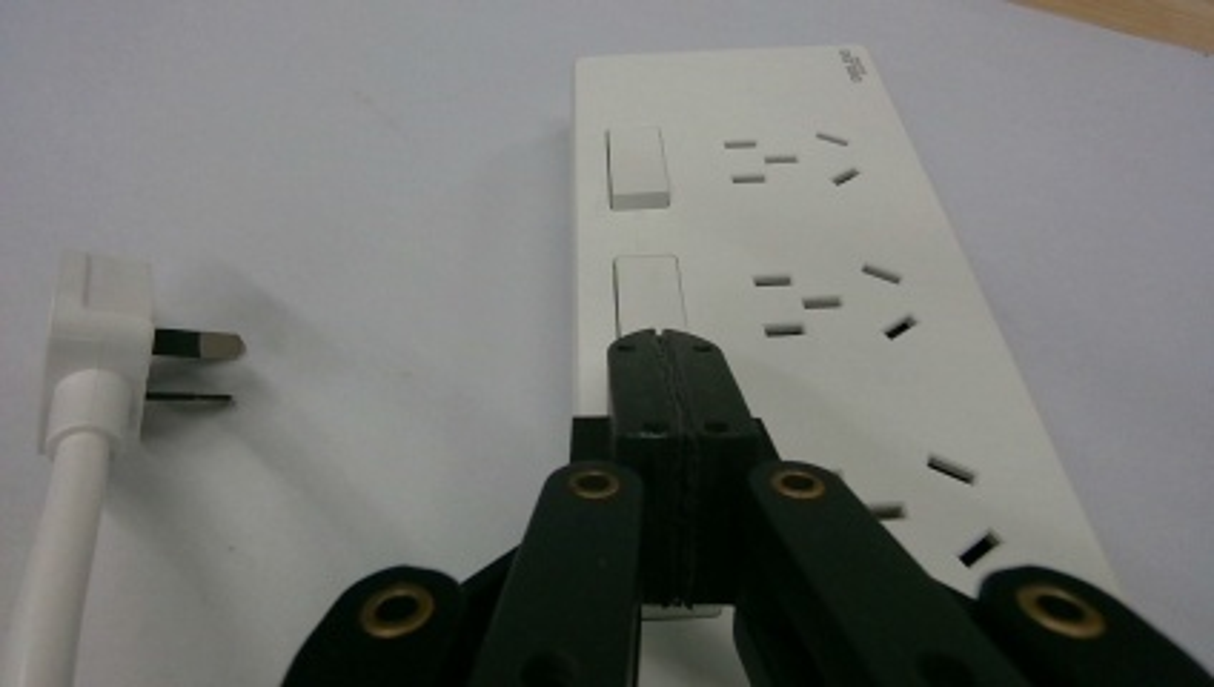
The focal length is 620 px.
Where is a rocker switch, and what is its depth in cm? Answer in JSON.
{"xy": [648, 299], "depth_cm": 12.9}
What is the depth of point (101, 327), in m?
0.116
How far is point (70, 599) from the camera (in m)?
0.083
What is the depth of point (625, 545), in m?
0.060
